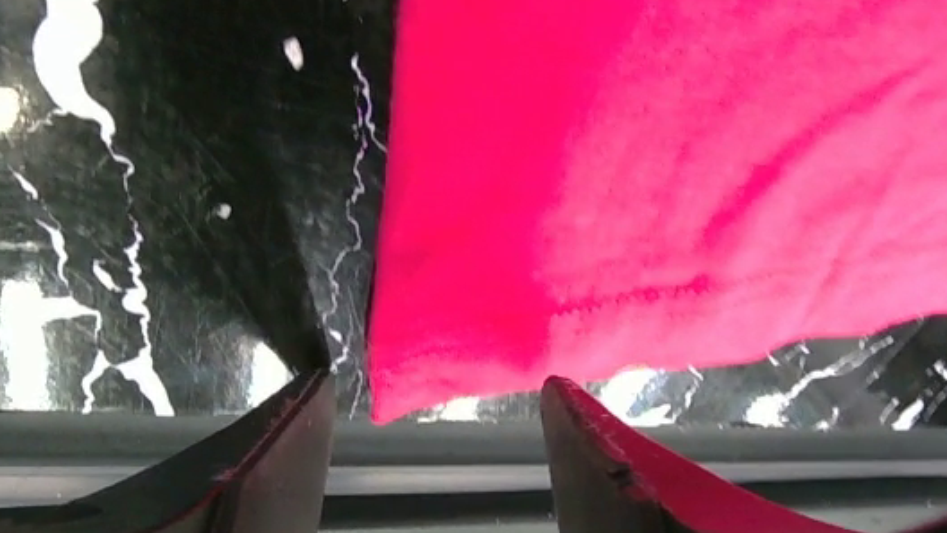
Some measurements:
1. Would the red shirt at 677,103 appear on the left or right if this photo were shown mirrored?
Left
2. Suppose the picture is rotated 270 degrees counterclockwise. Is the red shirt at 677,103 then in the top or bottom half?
Bottom
